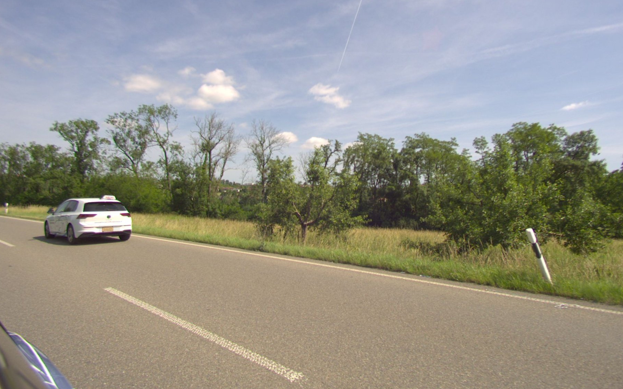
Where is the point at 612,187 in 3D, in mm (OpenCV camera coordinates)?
(42803, -1010, 48700)

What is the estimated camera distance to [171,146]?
199ft

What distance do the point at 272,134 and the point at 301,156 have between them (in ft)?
22.3

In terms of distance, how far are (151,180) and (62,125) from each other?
26933 millimetres

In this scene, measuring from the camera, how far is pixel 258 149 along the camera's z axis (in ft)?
199

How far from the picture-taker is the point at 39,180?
79.7 metres

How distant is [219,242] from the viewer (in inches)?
431

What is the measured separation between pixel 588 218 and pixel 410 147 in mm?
46389

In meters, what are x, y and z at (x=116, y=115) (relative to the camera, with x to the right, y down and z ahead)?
(-36.93, -14.56, 65.14)

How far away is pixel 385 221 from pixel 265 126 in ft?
80.5

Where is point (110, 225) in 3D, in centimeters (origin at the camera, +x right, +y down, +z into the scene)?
(-569, 87, 978)

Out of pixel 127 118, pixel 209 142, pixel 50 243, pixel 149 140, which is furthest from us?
pixel 127 118

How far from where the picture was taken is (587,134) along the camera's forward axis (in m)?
45.0

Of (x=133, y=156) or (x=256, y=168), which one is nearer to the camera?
(x=256, y=168)

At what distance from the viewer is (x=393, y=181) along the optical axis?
5154 centimetres

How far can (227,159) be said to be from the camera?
65.4 metres

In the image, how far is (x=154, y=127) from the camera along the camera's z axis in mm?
59837

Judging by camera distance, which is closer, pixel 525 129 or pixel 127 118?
pixel 525 129

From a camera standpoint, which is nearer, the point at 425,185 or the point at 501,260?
the point at 501,260

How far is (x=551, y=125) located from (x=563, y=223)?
45104mm

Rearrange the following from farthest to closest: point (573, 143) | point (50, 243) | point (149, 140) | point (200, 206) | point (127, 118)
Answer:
point (127, 118), point (200, 206), point (149, 140), point (573, 143), point (50, 243)

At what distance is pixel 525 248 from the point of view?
9918 millimetres

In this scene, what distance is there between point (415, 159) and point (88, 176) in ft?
225
